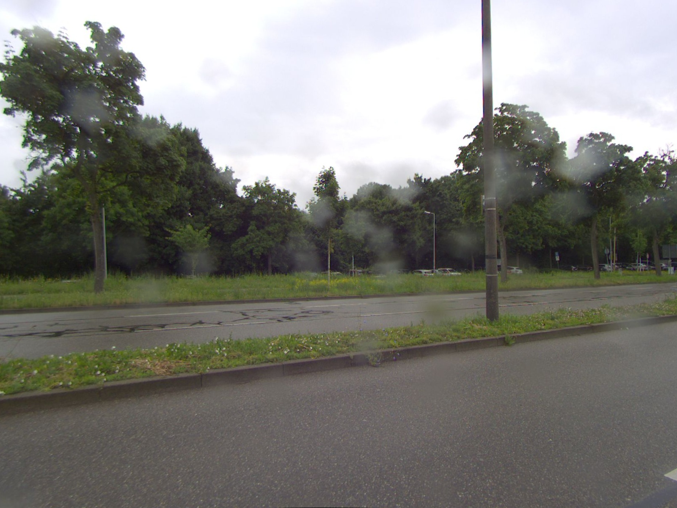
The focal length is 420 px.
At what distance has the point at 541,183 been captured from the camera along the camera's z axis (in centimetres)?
2915

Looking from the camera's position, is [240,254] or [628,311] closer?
[628,311]

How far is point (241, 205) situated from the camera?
3962 centimetres

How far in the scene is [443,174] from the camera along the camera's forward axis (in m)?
76.7

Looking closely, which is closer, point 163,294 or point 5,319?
point 5,319

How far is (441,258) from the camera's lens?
223ft

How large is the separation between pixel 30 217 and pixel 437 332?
3952 cm

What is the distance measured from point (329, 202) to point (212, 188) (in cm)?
2349

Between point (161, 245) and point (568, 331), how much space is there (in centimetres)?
3356

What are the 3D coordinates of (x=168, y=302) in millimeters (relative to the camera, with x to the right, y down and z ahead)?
(-6515, 1762, 15763)

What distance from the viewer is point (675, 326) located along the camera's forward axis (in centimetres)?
922

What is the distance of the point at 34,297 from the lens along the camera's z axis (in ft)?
46.0

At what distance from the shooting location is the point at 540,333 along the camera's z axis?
26.0 feet

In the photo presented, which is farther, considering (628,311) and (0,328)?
(628,311)

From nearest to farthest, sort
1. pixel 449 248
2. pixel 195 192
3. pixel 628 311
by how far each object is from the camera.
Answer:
pixel 628 311
pixel 195 192
pixel 449 248

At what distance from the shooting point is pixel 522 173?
30458 mm

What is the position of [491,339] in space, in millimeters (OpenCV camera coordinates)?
(2641, 1415, 7270)

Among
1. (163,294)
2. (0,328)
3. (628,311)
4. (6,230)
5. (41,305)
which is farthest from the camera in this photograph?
(6,230)

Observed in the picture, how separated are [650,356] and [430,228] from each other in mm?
49574

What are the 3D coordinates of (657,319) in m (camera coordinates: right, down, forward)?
(7.54, 1.50, 10.07)

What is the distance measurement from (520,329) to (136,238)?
113 ft

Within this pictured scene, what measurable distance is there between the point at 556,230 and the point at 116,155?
64.3m

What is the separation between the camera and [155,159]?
15.7 metres
